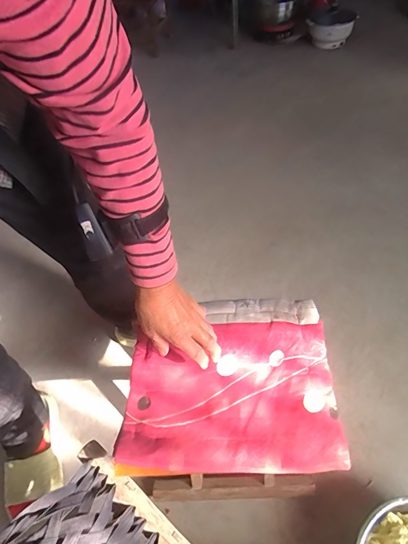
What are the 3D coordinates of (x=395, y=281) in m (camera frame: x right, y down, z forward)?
(0.513, 0.024, 0.954)

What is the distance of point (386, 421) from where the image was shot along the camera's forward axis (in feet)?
2.557

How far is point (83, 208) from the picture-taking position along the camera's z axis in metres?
0.410

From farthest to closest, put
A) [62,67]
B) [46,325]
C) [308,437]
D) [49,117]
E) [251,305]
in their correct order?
[46,325] > [251,305] > [308,437] > [49,117] > [62,67]

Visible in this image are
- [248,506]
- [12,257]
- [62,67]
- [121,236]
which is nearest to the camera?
[62,67]

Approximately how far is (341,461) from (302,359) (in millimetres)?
143

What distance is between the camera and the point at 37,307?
3.370 feet

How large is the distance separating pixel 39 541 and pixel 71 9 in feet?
1.788

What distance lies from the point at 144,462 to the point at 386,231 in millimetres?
939

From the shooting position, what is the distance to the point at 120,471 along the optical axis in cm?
48.0

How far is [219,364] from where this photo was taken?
1.831 ft

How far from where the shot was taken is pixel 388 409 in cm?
79.3

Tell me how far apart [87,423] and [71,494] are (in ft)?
1.103

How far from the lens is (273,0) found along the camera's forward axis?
71.17 inches

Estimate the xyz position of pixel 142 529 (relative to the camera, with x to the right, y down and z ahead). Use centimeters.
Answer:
(-8.2, 34.2, 47.5)

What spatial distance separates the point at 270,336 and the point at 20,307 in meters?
0.782

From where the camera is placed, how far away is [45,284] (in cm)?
107.1

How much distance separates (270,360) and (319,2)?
7.148 feet

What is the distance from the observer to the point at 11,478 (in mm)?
717

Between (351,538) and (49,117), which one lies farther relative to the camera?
(351,538)

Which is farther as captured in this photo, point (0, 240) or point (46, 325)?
point (0, 240)

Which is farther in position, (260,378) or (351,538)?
(351,538)

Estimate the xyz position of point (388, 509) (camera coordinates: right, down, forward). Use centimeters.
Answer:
(32.1, 41.3, 62.1)
